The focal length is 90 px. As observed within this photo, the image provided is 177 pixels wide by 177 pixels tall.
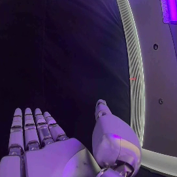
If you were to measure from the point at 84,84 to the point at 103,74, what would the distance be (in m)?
0.28

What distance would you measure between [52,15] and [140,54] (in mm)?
1363

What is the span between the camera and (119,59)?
119.5 cm

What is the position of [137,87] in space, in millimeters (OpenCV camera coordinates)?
(755, -16, 1267)

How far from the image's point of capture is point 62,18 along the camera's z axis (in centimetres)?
69.0

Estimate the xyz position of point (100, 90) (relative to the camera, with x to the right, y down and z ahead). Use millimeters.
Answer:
(126, 16, 895)

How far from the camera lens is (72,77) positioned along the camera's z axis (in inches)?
27.71

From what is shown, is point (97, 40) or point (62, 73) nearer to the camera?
point (62, 73)

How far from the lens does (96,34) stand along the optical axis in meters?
0.94

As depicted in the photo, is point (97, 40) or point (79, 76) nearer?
point (79, 76)

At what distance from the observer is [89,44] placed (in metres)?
0.85

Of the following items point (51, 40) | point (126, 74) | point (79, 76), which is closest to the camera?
point (51, 40)

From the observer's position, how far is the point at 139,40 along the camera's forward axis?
4.437 ft

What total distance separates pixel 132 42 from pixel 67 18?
1.17 m

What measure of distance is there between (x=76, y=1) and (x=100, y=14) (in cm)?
38.3

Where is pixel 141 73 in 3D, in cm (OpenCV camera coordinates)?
(85.2, -18.4, 127.6)

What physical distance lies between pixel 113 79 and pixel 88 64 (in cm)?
38.3

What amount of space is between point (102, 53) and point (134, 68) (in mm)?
662

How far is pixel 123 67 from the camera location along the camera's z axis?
122.6cm

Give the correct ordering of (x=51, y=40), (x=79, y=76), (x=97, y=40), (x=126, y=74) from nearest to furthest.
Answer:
(x=51, y=40) → (x=79, y=76) → (x=97, y=40) → (x=126, y=74)

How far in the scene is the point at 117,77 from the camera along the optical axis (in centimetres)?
111.0

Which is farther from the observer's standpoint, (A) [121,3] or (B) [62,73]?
(A) [121,3]

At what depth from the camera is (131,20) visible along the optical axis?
1.44m
